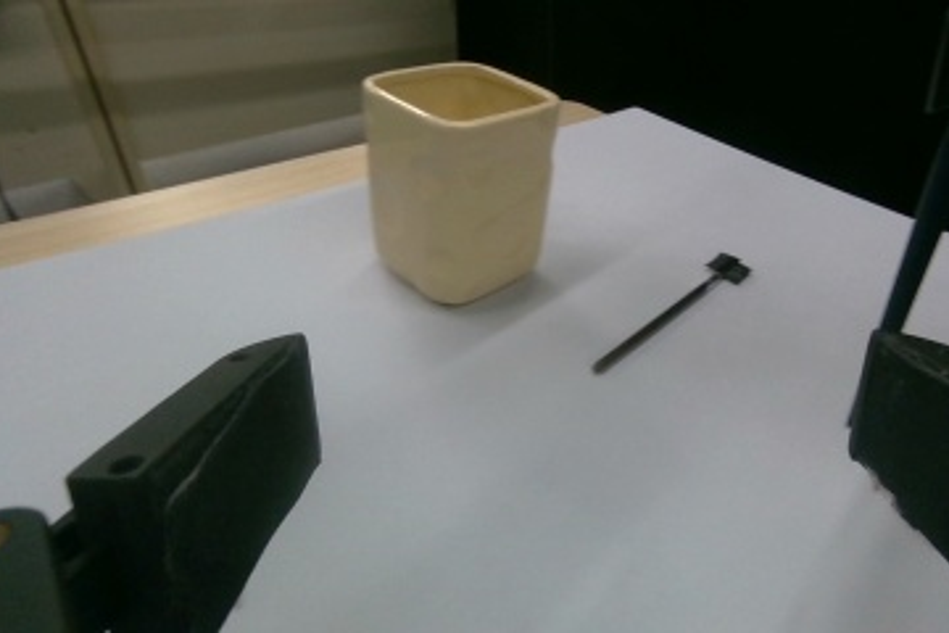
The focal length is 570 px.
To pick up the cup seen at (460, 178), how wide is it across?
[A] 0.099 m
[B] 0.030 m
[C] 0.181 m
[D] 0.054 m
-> A
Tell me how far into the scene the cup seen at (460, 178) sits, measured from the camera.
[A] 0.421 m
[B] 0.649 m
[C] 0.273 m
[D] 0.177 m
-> C
